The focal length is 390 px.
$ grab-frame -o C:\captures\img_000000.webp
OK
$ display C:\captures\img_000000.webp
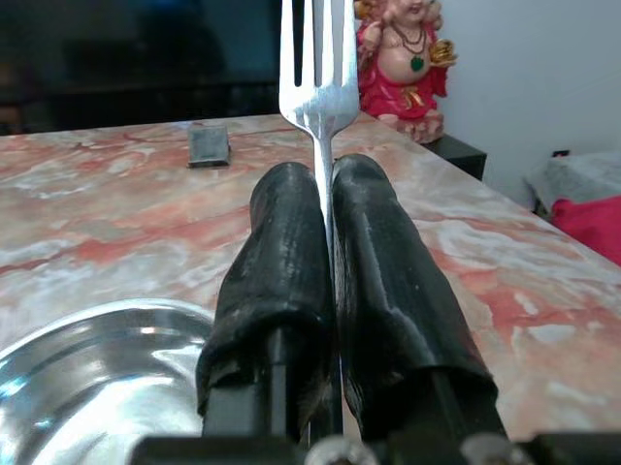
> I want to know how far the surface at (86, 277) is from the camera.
13.6 inches
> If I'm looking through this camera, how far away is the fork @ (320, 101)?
4.2 inches
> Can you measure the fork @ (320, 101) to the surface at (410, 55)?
44.2 inches
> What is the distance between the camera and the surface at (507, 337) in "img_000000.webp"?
10.9 inches
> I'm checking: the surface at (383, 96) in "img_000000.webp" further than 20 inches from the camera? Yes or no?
yes
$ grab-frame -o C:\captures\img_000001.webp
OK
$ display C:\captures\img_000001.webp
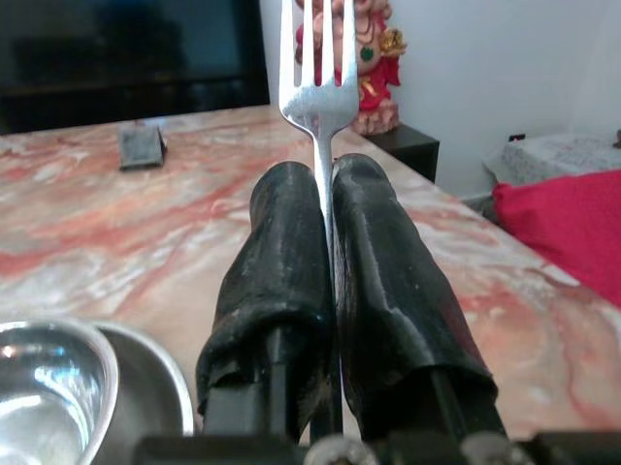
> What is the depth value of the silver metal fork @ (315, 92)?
4.3 inches
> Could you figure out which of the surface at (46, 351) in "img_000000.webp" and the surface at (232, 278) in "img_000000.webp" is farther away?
the surface at (46, 351) in "img_000000.webp"
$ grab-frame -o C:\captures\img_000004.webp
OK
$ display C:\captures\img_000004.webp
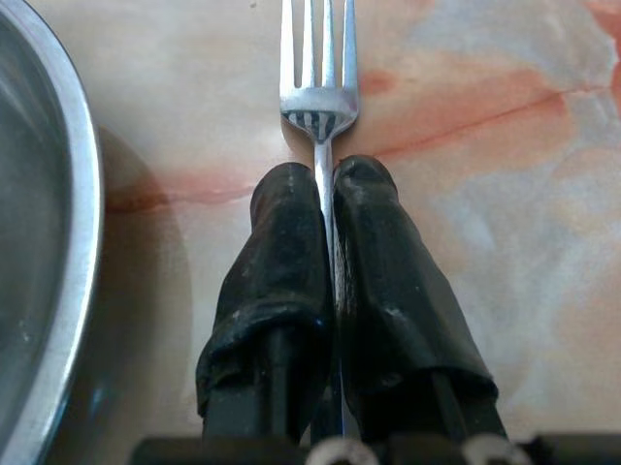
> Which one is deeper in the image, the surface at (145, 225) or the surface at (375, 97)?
the surface at (375, 97)
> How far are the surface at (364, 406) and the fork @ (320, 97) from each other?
3.1 inches
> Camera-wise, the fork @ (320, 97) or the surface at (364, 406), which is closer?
the surface at (364, 406)
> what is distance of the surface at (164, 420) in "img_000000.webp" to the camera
8.2 inches
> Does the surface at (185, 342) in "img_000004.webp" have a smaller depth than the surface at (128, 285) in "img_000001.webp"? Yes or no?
yes
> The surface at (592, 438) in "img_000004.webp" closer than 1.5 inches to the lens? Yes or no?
no
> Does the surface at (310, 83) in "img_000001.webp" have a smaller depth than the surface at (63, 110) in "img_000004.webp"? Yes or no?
no
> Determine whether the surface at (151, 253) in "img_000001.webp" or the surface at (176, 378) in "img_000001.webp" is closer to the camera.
the surface at (176, 378) in "img_000001.webp"
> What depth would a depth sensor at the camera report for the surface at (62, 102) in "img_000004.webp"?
2.9 inches
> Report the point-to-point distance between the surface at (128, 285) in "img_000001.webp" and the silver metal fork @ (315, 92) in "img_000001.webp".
11.1 inches
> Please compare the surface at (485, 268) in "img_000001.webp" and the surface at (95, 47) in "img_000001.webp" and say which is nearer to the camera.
the surface at (485, 268) in "img_000001.webp"
